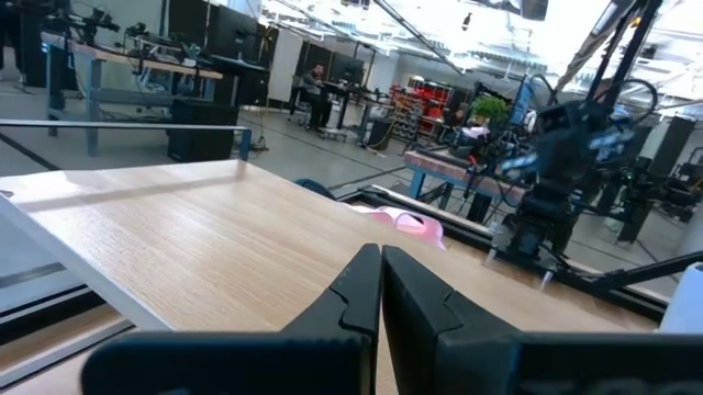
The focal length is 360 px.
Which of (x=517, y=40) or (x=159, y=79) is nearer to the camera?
(x=159, y=79)

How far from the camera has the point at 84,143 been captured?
3.11 m

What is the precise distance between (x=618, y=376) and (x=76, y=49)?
12.296 feet

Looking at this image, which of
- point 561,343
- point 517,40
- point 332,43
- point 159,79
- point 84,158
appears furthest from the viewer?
point 332,43

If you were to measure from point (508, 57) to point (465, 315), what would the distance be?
5138 mm

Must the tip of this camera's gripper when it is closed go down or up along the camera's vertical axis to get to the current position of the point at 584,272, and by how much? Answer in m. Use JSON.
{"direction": "down", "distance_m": 0.125}

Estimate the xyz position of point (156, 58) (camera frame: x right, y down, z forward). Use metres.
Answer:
(-1.765, -1.274, 3.153)

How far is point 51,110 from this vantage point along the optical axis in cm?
309.2

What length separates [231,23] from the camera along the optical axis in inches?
151.86

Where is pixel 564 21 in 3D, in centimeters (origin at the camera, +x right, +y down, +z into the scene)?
(245.7, -210.1, 411.0)

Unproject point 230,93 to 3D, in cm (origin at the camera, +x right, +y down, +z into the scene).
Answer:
(-134.7, -116.8, 385.9)

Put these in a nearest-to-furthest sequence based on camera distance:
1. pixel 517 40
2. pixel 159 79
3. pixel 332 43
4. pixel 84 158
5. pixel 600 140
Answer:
pixel 600 140
pixel 84 158
pixel 159 79
pixel 517 40
pixel 332 43

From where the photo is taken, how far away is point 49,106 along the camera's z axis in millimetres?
3087

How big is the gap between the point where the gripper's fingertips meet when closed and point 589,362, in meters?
0.08

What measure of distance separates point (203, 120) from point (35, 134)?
1362 millimetres

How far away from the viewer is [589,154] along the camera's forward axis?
0.56 metres

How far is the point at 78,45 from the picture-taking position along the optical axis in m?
2.79

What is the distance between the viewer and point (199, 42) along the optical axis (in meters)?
3.64

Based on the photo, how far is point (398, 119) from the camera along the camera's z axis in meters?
4.94

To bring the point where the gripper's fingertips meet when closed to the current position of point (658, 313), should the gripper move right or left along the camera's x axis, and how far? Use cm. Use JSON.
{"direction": "right", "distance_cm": 53.3}

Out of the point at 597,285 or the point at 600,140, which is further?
the point at 597,285

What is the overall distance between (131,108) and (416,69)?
3.56 metres

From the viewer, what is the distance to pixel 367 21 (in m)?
5.02

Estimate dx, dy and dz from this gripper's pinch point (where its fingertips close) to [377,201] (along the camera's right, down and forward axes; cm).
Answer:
(4.5, -1.8, 73.4)

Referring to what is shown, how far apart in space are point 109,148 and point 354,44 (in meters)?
3.43

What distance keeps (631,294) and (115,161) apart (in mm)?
3376

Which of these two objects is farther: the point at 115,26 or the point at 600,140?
the point at 115,26
